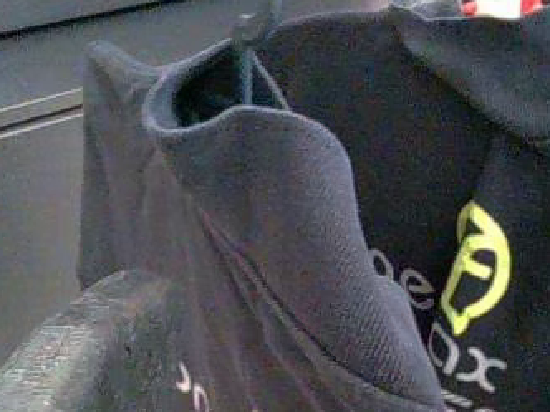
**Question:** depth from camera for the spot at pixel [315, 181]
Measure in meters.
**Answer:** 0.149

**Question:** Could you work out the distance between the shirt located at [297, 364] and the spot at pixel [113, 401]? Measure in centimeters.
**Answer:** 8.9

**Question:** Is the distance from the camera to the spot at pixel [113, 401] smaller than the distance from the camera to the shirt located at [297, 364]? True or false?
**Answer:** true

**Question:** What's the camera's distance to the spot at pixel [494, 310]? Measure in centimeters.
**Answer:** 27.8

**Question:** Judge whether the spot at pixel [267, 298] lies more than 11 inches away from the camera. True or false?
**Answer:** false

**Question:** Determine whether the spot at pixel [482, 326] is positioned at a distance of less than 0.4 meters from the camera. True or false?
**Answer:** true

